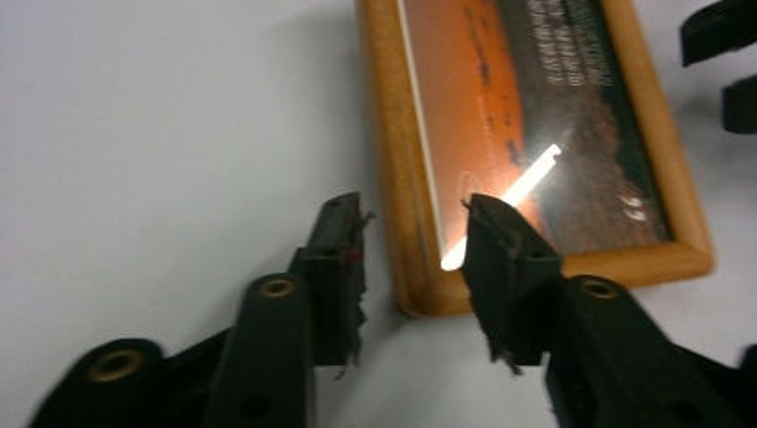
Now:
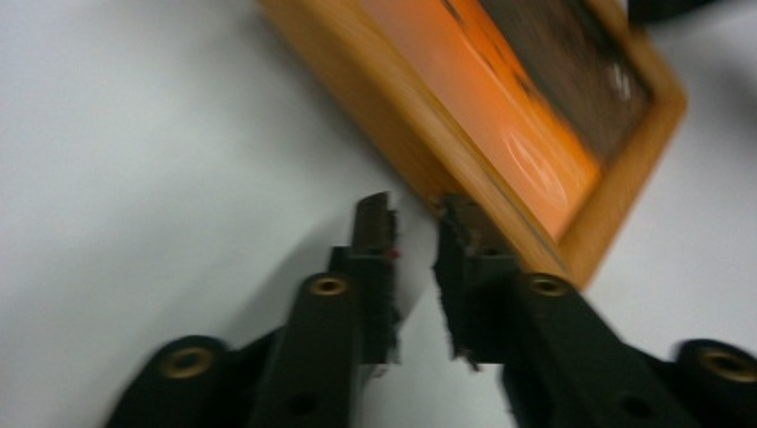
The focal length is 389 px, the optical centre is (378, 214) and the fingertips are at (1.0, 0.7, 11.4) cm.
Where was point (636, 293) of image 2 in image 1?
[737, 309]
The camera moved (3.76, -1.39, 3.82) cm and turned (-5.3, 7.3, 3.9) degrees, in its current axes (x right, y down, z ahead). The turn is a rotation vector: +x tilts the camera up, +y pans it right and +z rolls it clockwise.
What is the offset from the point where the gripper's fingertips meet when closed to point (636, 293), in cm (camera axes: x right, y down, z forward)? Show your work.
Same point in image 1: (737, 309)
Lens distortion: small
Corrected for the turn = (737, 309) rotated by (5.3, -7.3, -3.9) degrees = (654, 244)
Shift in y = 244 − 293 = -49 px
Pixels from centre = 244 − 214 = 30 px
Depth = (focal length × move down − pixels from centre × move ahead) / shift = (389 × (-1.39) − 30 × 3.82) / (-49) = (-540.71 − 114.6) / (-49) = -655.31 / (-49) = 13.4 cm
Right of the camera = (x − centre x) × depth / focal length = (636 − 378) × 13.4 / 389 = 8.9 cm
Down from the camera = (y − centre y) × depth / focal length = (293 − 214) × 13.4 / 389 = 2.7 cm
From the fingertips = (right, down, depth) − fingertips = (8.9, 2.7, 13.4) − (1.0, 0.7, 11.4) = (7.9, 2.0, 2.0) cm
Between the fingers? no
